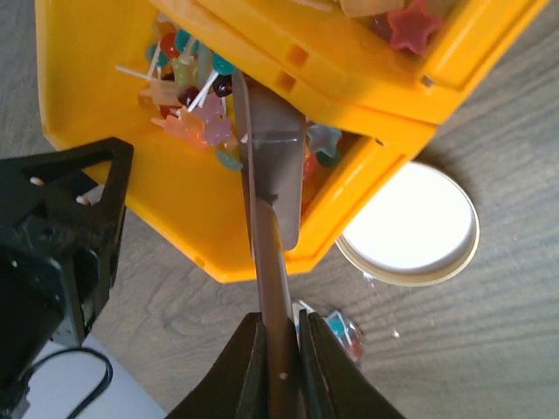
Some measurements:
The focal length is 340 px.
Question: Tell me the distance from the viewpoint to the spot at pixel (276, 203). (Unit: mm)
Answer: about 135 mm

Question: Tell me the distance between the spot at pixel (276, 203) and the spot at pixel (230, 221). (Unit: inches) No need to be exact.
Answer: about 3 in

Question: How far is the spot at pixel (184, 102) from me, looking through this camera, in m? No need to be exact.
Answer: about 0.21 m

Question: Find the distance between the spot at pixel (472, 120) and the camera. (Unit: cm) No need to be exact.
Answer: about 17 cm

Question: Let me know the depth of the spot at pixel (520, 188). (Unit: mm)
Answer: about 173 mm

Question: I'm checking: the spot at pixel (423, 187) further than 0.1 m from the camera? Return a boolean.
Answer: true

